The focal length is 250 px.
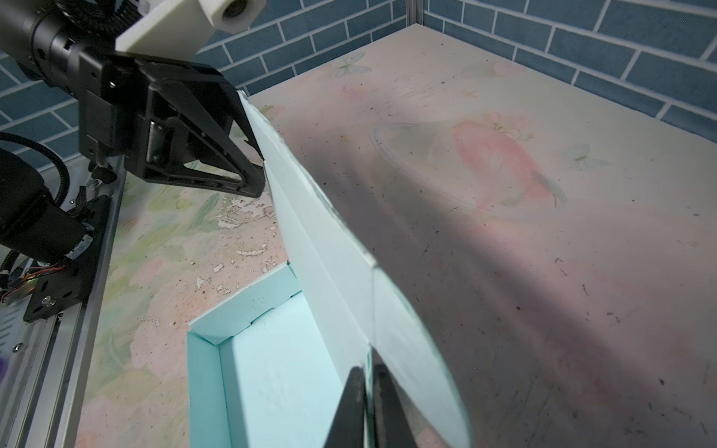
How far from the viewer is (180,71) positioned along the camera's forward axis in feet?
0.575

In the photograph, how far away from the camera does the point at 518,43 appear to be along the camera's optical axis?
1.538ft

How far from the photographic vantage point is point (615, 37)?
1.134ft

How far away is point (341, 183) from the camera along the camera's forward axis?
35.4 cm

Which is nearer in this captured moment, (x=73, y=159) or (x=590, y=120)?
(x=590, y=120)

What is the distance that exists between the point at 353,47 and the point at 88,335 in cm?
73.0

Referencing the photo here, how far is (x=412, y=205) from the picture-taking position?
0.310 metres

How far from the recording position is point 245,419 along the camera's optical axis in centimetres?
21.5

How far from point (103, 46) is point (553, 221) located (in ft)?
1.284

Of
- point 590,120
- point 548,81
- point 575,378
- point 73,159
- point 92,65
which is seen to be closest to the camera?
point 92,65

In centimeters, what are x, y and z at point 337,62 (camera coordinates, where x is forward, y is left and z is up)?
(58.5, 6.2, 37.1)

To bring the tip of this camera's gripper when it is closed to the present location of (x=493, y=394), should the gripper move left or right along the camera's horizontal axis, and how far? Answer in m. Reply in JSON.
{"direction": "right", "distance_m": 0.100}

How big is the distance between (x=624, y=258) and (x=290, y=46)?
2.292ft

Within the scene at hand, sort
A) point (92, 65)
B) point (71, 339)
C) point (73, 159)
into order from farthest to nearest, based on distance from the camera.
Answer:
point (73, 159) → point (71, 339) → point (92, 65)

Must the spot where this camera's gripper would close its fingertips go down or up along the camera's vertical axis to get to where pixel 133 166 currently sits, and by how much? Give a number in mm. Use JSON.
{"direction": "up", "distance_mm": 94}

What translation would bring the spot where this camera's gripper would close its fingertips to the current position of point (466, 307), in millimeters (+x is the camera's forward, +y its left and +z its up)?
(138, -94, -13)

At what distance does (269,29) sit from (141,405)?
2.143 ft

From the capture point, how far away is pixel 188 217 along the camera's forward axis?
1.219ft

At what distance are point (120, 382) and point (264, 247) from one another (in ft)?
0.595

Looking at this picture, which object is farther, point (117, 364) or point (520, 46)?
point (520, 46)

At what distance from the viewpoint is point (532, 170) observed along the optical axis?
1.013ft

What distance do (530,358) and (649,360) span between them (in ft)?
0.270

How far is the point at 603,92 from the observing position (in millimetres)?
384

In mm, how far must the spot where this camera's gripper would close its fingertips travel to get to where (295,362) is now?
162

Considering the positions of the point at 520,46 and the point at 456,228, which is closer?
the point at 456,228

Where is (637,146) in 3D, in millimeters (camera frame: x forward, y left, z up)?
(302, -326, 99)

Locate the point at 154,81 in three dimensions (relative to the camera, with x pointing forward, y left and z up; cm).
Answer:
(15.0, 12.5, 8.5)
